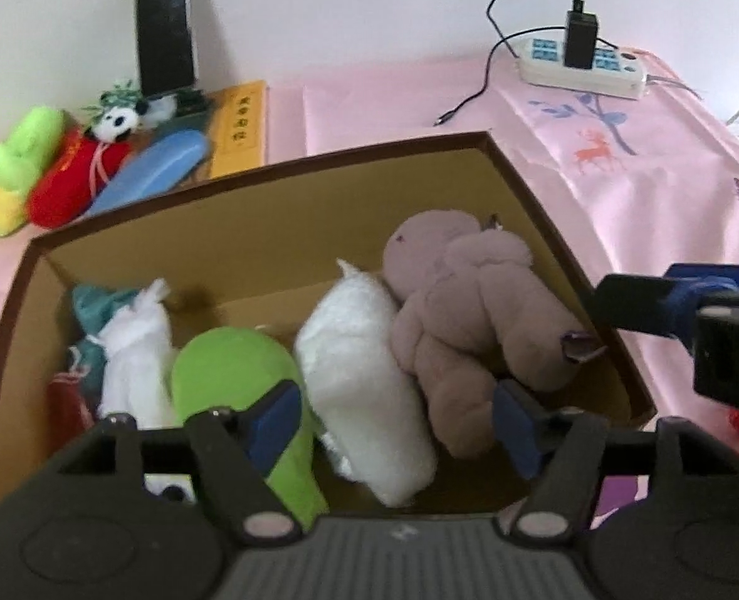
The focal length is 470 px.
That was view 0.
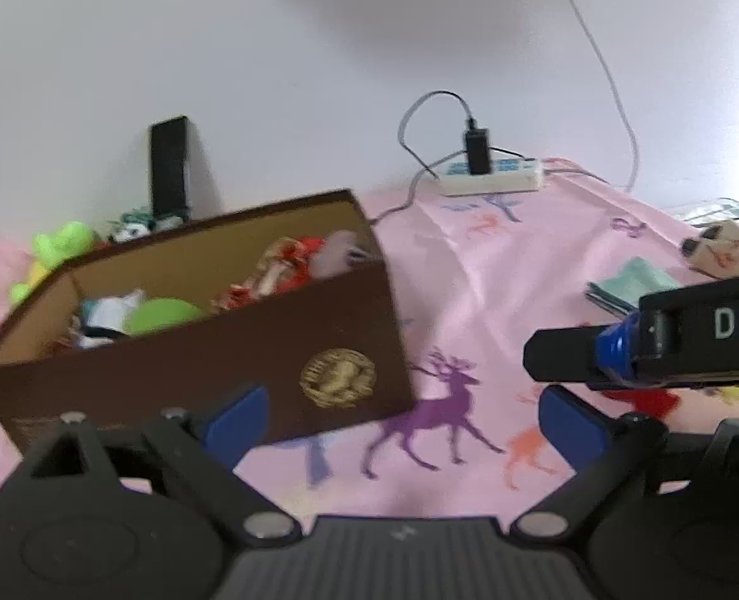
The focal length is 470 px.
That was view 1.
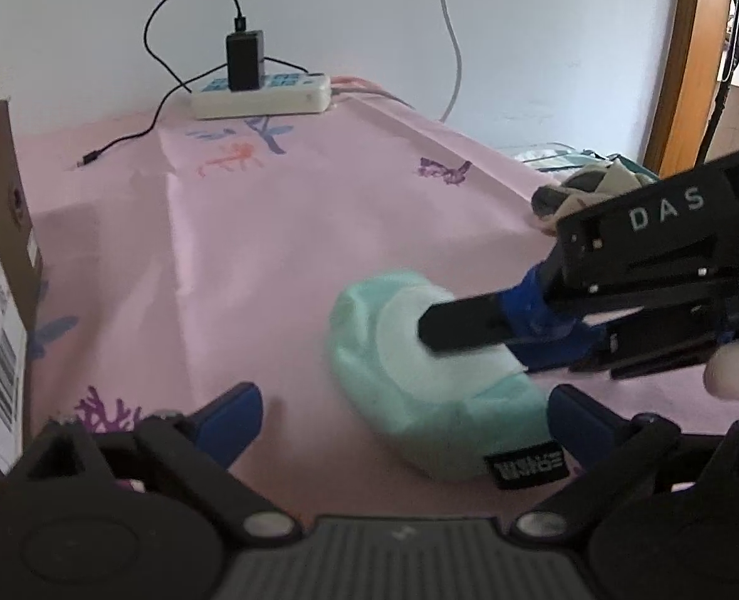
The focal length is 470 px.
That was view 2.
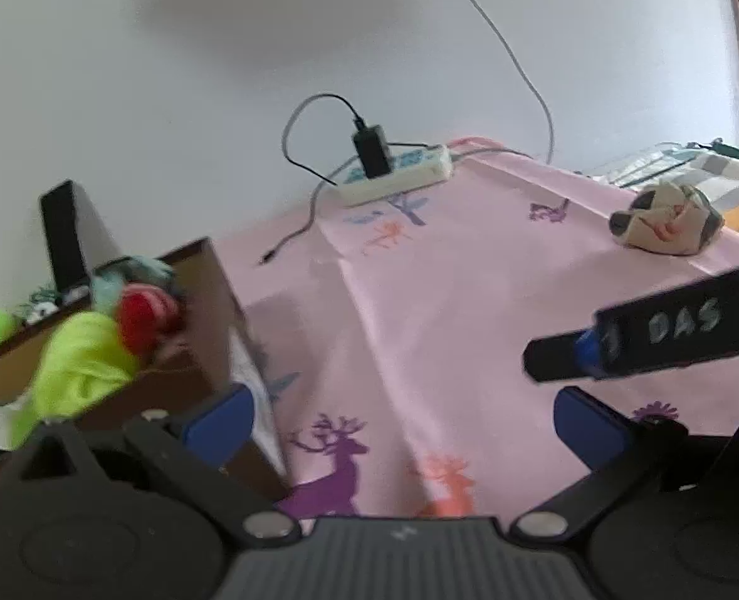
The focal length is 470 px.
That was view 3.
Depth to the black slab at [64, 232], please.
60 cm
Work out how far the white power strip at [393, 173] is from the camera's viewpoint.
63 cm
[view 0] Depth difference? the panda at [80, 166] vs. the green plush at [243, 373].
21 cm
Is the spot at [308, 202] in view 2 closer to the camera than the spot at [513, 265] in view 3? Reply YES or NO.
YES
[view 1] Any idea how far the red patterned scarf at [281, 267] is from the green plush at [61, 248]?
53 cm
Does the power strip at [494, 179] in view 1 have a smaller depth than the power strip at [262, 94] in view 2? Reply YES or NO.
NO
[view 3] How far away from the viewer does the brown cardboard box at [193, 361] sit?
21 cm
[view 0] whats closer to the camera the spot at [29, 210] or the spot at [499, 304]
The spot at [499, 304]
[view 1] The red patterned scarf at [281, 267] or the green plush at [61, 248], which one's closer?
The red patterned scarf
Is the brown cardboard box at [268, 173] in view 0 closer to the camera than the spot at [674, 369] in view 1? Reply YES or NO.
NO
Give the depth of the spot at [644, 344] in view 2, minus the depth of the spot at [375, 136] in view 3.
-45 cm
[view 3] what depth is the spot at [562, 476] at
21 cm
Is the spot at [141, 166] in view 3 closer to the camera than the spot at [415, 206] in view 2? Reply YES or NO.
NO
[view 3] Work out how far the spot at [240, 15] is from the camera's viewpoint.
59 cm
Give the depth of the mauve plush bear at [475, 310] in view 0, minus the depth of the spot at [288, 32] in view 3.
-39 cm
